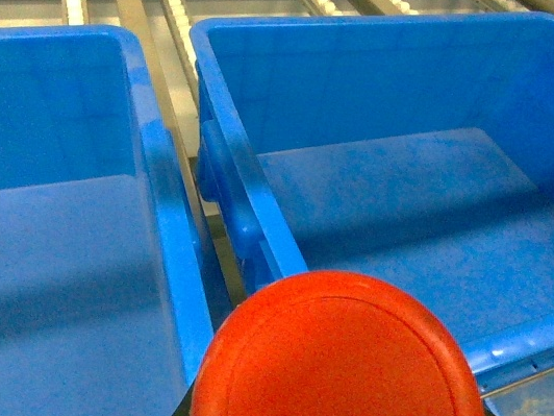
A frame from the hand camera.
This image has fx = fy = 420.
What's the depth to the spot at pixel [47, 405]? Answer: The camera sees the spot at pixel [47, 405] at a depth of 301 millimeters.
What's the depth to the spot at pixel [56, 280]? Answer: The camera sees the spot at pixel [56, 280] at a depth of 362 millimeters.
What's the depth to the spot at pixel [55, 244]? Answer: The camera sees the spot at pixel [55, 244] at a depth of 382 millimeters.
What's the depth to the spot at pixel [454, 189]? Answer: The camera sees the spot at pixel [454, 189] at a depth of 512 millimeters.
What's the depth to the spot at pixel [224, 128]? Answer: The camera sees the spot at pixel [224, 128] at a depth of 278 millimeters.
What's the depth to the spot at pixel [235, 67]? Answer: The camera sees the spot at pixel [235, 67] at a depth of 388 millimeters.
